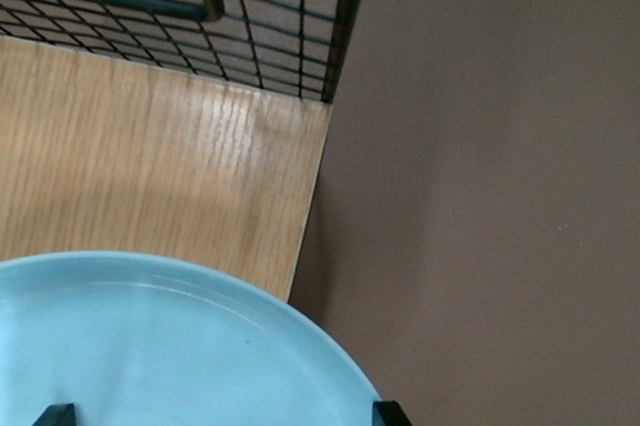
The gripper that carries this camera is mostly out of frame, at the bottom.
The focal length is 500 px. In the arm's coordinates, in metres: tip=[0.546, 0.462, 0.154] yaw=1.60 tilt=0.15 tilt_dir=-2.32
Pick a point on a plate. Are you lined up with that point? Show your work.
Plate: at (223, 413)
Where the gripper would land: (224, 411)
Error right in the image: about 0.002 m
Error up in the image: about 0.004 m
Image right, in the arm's axes = (cos(yaw), sin(yaw)) = (cos(1.60), sin(1.60)) = (-0.029, 1.000)
Image up, in the arm's axes = (-sin(yaw), cos(yaw)) = (-1.000, -0.029)
Move = error right * image right + error up * image up = 0.002 * (-0.029, 1.000) + 0.004 * (-1.000, -0.029) = (-0.004, 0.002) m
Goal = tip + move = (0.546, 0.462) + (-0.004, 0.002) = (0.542, 0.464) m
Distance to move = sqrt((-0.004)^2 + 0.002^2) = 0.004 m
Lined up (within 0.02 m)? 0.004 < 0.02, so yes
